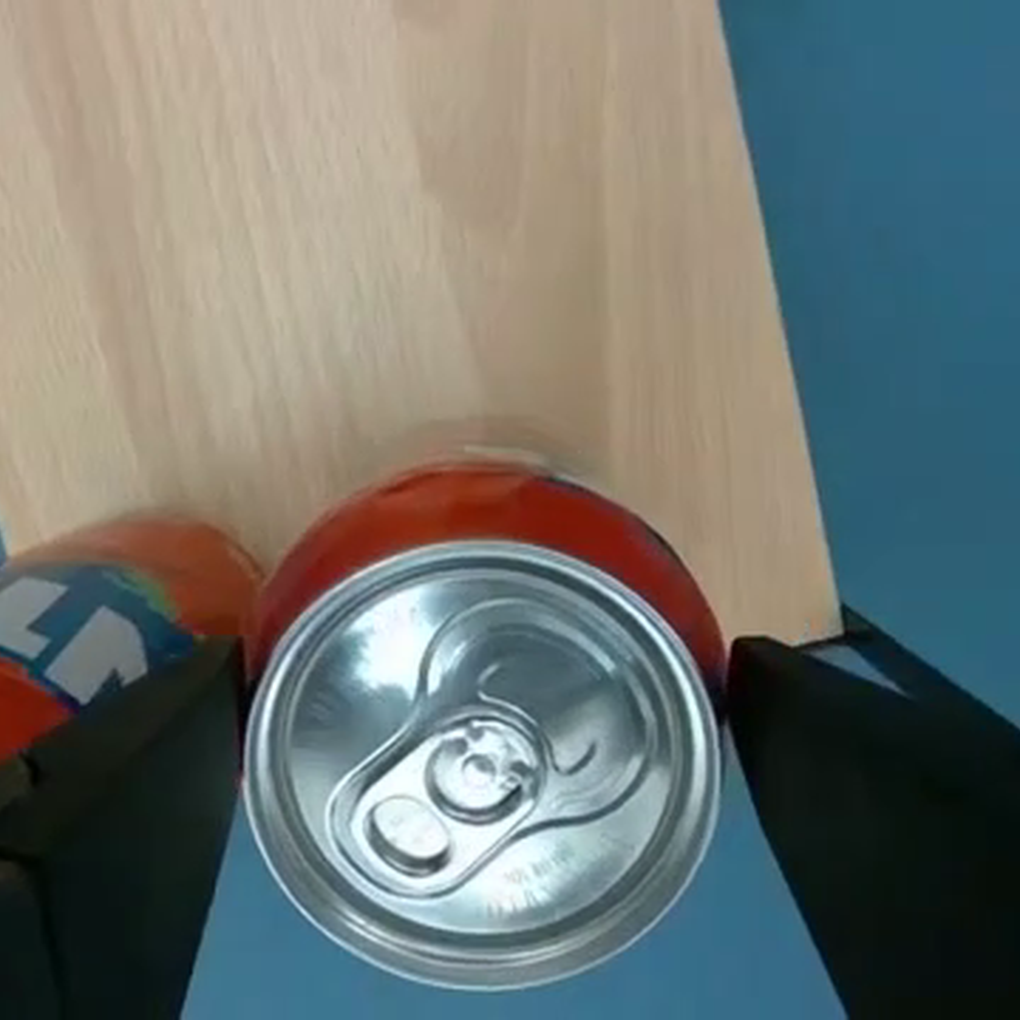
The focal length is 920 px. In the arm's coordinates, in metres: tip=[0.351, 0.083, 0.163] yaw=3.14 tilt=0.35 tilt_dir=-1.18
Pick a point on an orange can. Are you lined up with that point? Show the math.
Orange can: at (480, 743)
Spot straight below the gripper: (489, 679)
Offset right in the image ≈ -0.001 m
Offset up in the image ≈ -0.008 m
Image right, in the arm's axes = (cos(yaw), sin(yaw)) = (cos(3.14), sin(3.14)) = (-1.000, 0.002)
Image up, in the arm's axes = (-sin(yaw), cos(yaw)) = (-0.002, -1.000)
Move = offset right × image right + offset up × image up = -0.001 × (-1.000, 0.002) + (-0.008) × (-0.002, -1.000) = (0.001, 0.008) m
Goal = tip + move = (0.351, 0.083) + (0.001, 0.008) = (0.352, 0.091) m
Length of the move = √(0.001² + 0.008²) = 0.008 m
Lined up (within 0.02 m)? 0.008 < 0.02, so yes
